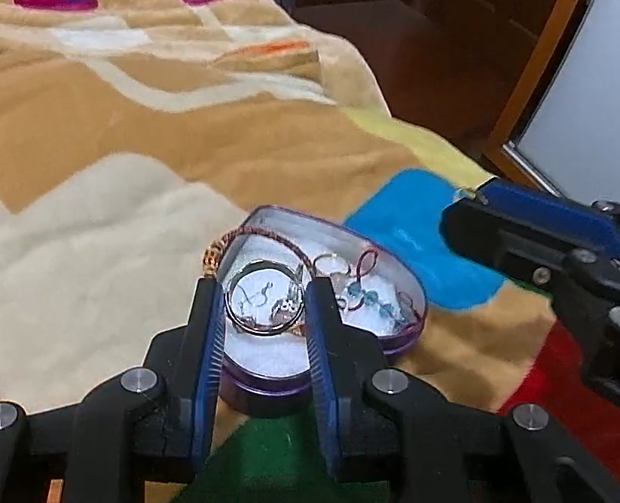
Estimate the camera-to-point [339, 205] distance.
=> 11.2in
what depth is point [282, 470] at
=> 7.0in
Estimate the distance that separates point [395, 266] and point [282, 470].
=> 4.3in
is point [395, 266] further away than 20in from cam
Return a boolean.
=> False
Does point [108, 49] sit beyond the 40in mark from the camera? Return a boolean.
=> False
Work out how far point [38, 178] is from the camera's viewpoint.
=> 9.1in
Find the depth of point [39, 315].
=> 7.8in
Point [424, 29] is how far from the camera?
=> 73.2in
